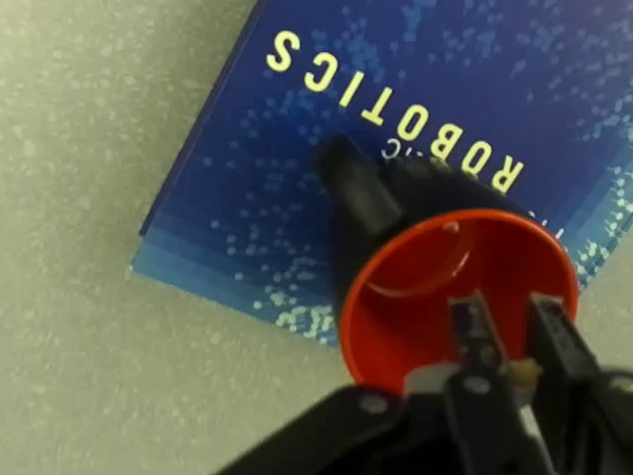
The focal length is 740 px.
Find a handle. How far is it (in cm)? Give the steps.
Pixel: (346, 169)
Edge pixels: (339, 203), (378, 171)
Apparent size = √((378 - 339)² + (203 - 171)²) = 50 px
Actual size ≈ 1.7 cm
Depth = focal length × actual size / apparent size = 740 × 1.7 / 50 = 25.2 cm
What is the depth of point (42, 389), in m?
0.378
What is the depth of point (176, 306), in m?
0.372
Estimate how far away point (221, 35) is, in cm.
31.7
